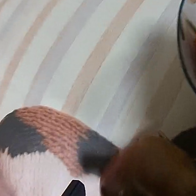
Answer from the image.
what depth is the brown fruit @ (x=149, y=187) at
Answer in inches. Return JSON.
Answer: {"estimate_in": 3.1}
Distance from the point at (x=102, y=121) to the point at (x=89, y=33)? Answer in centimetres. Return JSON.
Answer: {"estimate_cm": 7.7}
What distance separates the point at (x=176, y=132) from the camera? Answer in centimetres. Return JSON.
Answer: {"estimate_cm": 13.1}
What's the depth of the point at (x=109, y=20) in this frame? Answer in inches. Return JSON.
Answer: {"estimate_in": 6.1}
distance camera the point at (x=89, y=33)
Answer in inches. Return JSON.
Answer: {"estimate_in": 6.2}
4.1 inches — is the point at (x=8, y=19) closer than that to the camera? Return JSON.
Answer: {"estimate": false}
